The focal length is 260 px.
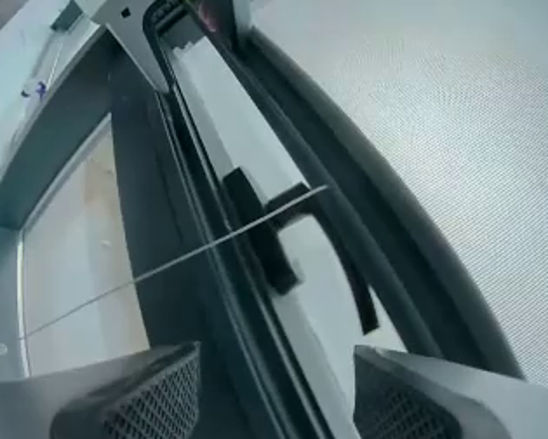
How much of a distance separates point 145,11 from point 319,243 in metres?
0.221

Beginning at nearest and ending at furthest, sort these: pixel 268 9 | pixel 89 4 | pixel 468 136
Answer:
pixel 89 4, pixel 468 136, pixel 268 9

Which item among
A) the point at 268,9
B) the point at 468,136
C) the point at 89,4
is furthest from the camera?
the point at 268,9

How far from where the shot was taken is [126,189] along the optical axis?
9.70 inches

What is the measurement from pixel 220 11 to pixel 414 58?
193mm

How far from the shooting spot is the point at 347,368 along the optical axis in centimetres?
17.7

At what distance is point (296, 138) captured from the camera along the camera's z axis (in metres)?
0.175

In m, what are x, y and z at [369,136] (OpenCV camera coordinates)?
(0.084, -0.073, 0.218)

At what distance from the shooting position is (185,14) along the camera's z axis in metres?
0.348

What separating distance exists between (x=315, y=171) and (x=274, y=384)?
0.133 metres

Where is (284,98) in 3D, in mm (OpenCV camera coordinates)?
(8, -93, 190)

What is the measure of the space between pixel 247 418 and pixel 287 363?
0.137ft

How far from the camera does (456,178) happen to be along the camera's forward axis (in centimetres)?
18.0

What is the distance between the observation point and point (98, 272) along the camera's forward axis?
1.251 ft

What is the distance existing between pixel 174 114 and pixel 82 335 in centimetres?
40.6

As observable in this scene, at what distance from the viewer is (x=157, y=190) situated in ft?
0.722

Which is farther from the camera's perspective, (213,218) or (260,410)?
(213,218)

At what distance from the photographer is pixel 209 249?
0.580ft

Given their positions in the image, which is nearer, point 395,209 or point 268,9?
point 395,209

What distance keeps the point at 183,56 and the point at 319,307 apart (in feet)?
1.430

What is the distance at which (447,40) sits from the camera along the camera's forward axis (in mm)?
209

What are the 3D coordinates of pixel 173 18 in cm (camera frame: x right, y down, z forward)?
(-16.2, -32.5, 34.7)
